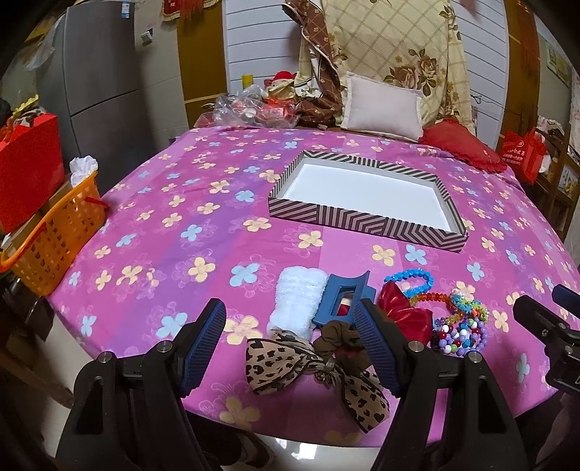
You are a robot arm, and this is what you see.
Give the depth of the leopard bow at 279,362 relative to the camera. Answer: I'd say 159 mm.
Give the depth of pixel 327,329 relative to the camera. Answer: I'd say 172 mm.
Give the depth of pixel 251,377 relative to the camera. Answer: I'd say 141 mm.
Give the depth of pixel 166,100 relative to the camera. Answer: I'd say 1162 mm.
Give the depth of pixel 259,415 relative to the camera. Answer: I'd say 153 mm.
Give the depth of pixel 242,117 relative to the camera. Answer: I'd say 927 mm.
